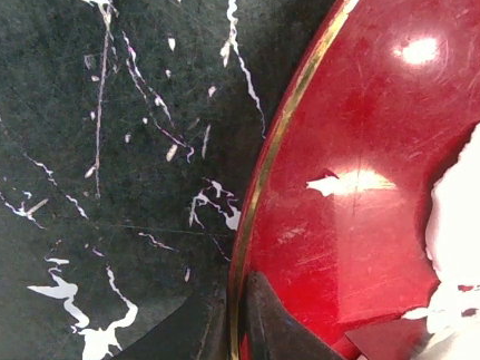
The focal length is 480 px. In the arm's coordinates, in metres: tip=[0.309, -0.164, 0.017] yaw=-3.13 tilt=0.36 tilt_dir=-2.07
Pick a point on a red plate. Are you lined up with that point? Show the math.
Red plate: pixel (469, 33)
Going straight down, the gripper lands at: (235, 278)
Gap right in the picture ~ 0.060 m
Gap up in the picture ~ 0.071 m
Picture right, in the arm's axes = (cos(yaw), sin(yaw)) = (cos(-3.13), sin(-3.13)) = (-1.000, -0.012)
Picture up, in the arm's axes = (-sin(yaw), cos(yaw)) = (0.012, -1.000)
Move = gap right * picture right + gap up * picture up = 0.060 * (-1.000, -0.012) + 0.071 * (0.012, -1.000) = (-0.059, -0.072) m
New position = tip + move = (0.309, -0.164) + (-0.059, -0.072) = (0.250, -0.236) m
Distance to move = sqrt((-0.059)**2 + (-0.072)**2) = 0.093 m
Lined up (within 0.02 m)? 0.093 >= 0.02, so no
